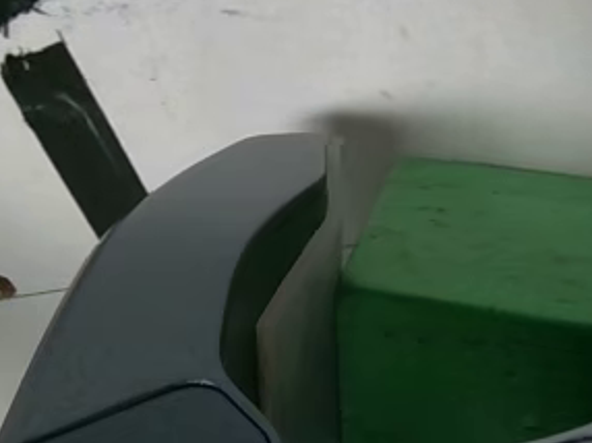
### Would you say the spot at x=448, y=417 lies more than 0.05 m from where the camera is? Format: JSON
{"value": true}

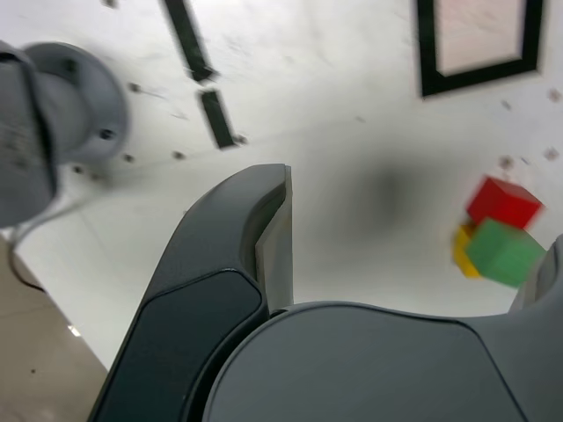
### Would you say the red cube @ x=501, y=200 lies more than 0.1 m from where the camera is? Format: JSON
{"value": true}

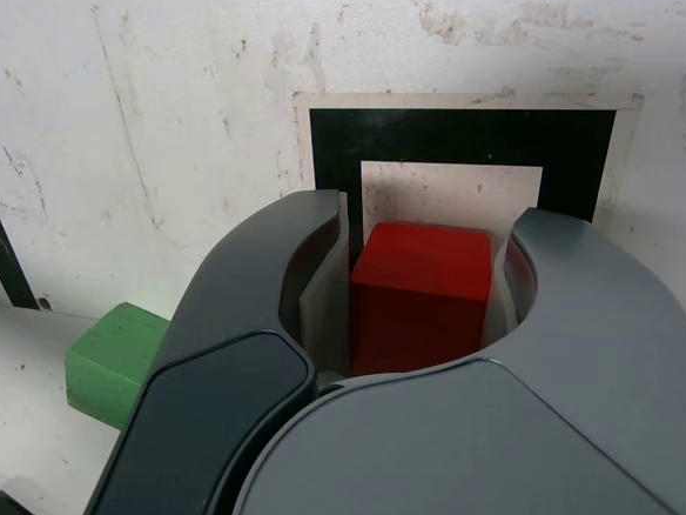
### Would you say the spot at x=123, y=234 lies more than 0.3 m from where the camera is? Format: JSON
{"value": false}

